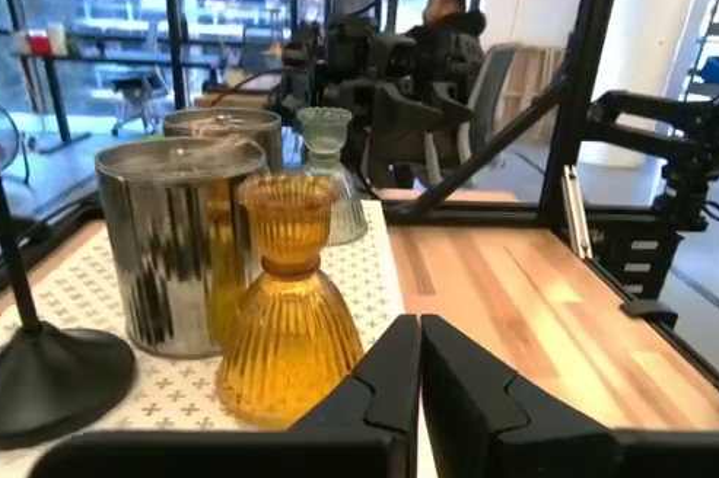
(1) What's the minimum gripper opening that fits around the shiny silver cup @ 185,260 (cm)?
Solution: 6.1
